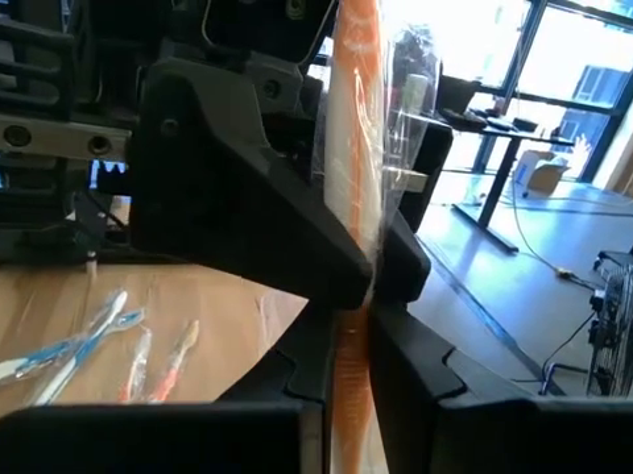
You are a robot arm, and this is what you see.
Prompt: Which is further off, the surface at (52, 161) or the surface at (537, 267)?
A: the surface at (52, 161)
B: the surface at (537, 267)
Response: B: the surface at (537, 267)

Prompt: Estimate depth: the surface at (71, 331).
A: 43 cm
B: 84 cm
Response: A: 43 cm

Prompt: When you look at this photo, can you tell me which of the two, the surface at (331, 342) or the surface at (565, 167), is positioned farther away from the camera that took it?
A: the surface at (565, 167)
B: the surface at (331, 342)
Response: A: the surface at (565, 167)

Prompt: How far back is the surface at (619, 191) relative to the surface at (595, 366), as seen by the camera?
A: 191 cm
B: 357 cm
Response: B: 357 cm

